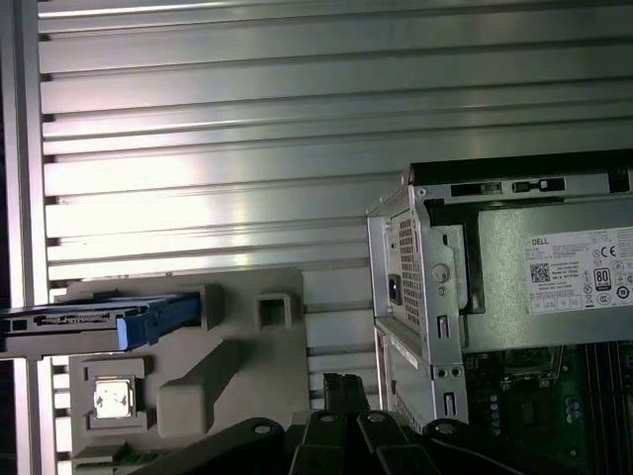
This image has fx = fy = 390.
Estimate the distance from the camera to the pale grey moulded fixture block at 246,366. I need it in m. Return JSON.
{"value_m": 0.357}
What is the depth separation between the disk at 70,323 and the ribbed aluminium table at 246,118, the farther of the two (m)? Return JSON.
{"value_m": 0.162}
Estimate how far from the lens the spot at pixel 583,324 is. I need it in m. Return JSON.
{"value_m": 0.209}
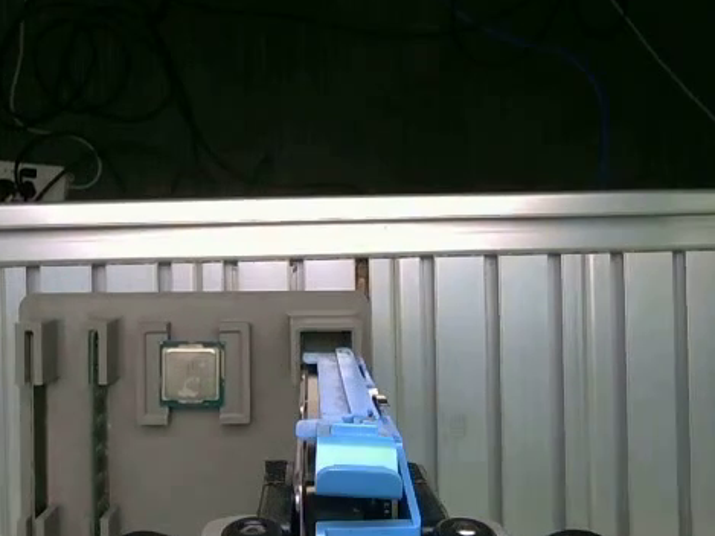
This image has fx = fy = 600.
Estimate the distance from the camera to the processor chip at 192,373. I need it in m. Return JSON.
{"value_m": 0.341}
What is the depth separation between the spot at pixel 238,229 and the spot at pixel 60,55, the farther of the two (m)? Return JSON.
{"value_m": 0.779}
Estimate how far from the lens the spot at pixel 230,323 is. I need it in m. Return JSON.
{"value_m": 0.346}
